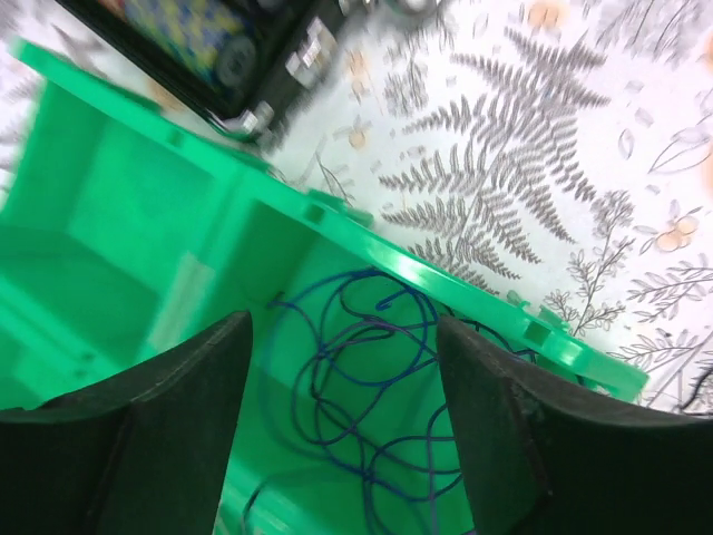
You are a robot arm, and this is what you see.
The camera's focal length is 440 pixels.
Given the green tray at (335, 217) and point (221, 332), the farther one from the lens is the green tray at (335, 217).
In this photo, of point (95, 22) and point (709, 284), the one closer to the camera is point (709, 284).
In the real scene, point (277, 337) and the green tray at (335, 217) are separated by 115 mm, point to point.
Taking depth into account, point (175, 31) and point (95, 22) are 66 mm apart.
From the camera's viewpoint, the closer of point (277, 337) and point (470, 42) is point (470, 42).
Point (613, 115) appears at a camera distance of 204 mm.
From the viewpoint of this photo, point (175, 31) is 219 mm away.
